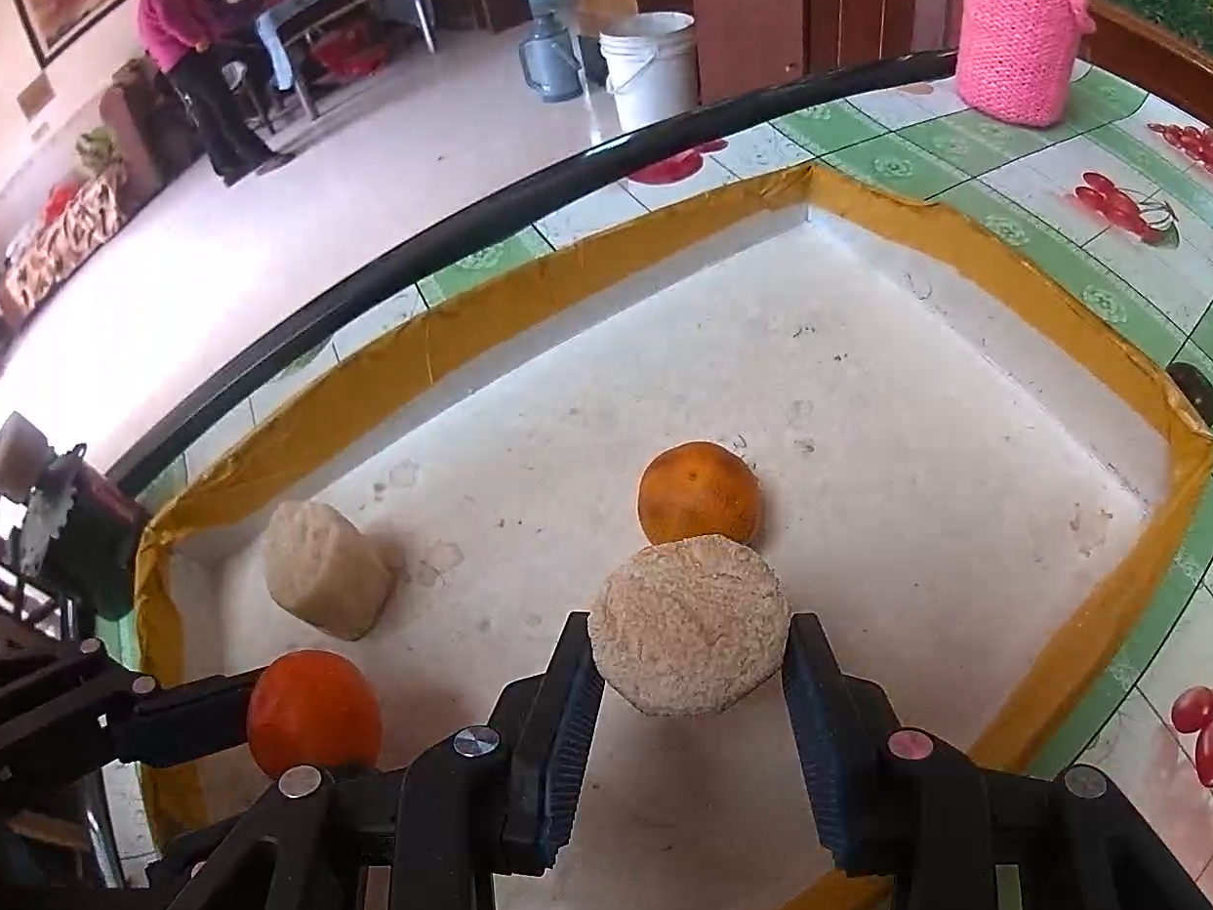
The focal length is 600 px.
How much is the width of the pale rough chunk (mm)? -> 36 millimeters wide.
I need the actual distance from the lighter orange @ (699, 494) to the pale rough chunk @ (689, 626), not the on-screen one. Measure in mm. -> Somewhere around 47 millimeters.
Which is farther from the spot the photo was taken from, the pale rough chunk or the worktop? -> My answer is the worktop.
